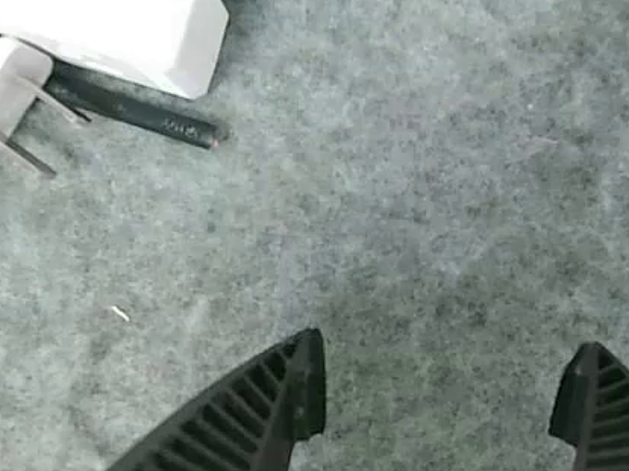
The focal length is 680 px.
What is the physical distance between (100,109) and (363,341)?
0.072 meters

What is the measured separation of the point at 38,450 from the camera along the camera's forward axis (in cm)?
14.1

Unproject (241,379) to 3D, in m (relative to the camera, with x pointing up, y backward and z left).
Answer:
(-0.022, -0.108, 0.011)

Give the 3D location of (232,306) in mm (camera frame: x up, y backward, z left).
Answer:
(-14, -141, 16)

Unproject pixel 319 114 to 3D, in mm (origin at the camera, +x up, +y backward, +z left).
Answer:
(25, -144, -1)

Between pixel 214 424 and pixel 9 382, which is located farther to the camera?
pixel 9 382

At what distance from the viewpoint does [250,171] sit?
5.67 inches

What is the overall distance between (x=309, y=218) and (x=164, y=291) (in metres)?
0.033

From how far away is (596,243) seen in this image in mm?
136

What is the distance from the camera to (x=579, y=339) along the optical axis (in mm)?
134

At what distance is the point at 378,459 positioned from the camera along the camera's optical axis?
0.440 ft

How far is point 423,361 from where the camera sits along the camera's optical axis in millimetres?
136

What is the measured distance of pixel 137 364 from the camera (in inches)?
5.55

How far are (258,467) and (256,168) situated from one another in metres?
0.069

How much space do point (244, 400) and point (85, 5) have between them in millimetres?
73

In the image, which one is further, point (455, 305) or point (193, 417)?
point (455, 305)

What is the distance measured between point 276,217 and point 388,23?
0.048m

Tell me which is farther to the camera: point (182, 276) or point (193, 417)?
point (182, 276)

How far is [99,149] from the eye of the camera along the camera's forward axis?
147mm

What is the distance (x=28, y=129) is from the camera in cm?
14.9
